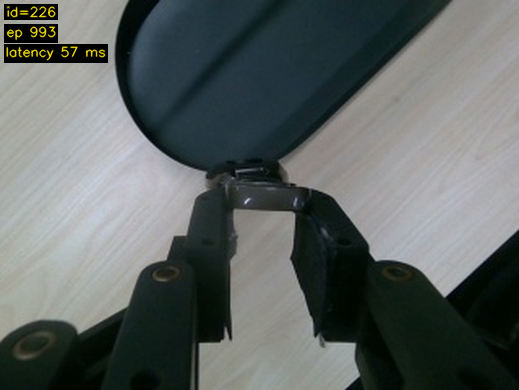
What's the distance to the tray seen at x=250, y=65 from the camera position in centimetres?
~26.5 centimeters
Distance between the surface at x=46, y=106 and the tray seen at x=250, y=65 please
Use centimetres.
~15.7 centimeters
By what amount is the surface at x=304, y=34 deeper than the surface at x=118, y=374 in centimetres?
~22.0 centimeters
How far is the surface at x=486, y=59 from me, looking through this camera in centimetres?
~28.9 centimeters
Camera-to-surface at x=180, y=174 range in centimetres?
~27.0 centimeters
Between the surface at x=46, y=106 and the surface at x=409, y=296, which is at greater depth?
the surface at x=46, y=106
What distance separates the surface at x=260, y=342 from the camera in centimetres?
~29.6 centimeters
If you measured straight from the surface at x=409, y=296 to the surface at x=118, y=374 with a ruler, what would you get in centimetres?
~5.2 centimeters
